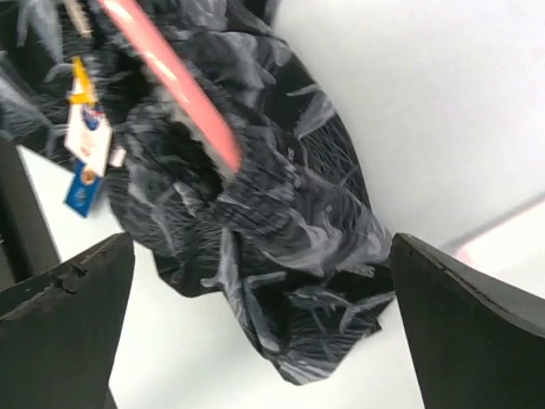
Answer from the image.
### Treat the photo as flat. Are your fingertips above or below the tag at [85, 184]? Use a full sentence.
In the photo, the fingertips are below the tag at [85, 184].

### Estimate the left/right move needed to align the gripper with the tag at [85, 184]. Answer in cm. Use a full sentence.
Laterally, the tag at [85, 184] lies away from the gripper tips by 15.0 centimetres to the left.

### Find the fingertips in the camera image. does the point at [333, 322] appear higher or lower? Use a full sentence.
In the camera image, the point at [333, 322] appears lower than the fingertips.

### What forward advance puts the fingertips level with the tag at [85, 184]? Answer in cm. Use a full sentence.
Projected onto the approach axis, the distance from the fingertips to the tag at [85, 184] comes to 16.8 centimetres.

